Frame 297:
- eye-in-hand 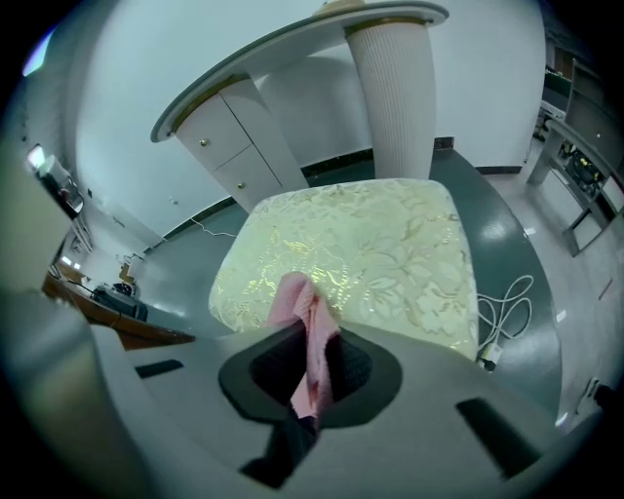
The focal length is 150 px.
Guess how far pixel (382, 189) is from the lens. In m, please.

Pixel (382, 189) has a depth from the camera of 0.179 meters.

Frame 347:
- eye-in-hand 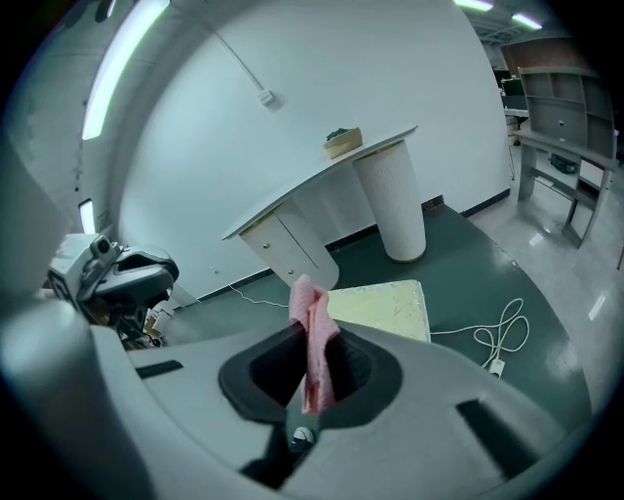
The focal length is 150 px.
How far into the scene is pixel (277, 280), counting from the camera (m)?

Judging by eye, pixel (277, 280) is 1.565 meters from the camera.

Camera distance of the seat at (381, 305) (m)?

Looking through the camera, the seat at (381, 305) is about 0.380 meters away.

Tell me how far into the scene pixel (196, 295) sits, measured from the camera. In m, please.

The scene depth at pixel (196, 295) is 2.296 meters.

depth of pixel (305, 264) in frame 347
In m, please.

Pixel (305, 264) in frame 347 lies at roughly 0.889 meters from the camera.

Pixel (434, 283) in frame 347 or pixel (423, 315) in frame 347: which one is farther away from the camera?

From the camera's viewpoint, the farther of pixel (434, 283) in frame 347 and pixel (423, 315) in frame 347 is pixel (434, 283) in frame 347.

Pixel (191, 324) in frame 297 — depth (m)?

The camera is separated from pixel (191, 324) in frame 297 by 0.820 meters.

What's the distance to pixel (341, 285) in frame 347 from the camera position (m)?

Measured from the camera, pixel (341, 285) in frame 347 is 1.073 meters away.

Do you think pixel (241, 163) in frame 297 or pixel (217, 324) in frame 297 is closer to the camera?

Of pixel (217, 324) in frame 297 and pixel (241, 163) in frame 297, the one nearer the lens is pixel (241, 163) in frame 297.

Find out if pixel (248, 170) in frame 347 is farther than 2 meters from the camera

no

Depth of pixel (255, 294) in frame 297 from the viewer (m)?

Along the camera's viewing axis, pixel (255, 294) in frame 297 is 0.162 meters out.

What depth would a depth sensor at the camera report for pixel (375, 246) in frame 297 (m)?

Relative to the camera, pixel (375, 246) in frame 297 sits at a depth of 0.141 meters.

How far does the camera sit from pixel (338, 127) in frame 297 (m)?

Pixel (338, 127) in frame 297 has a depth from the camera of 0.783 meters.

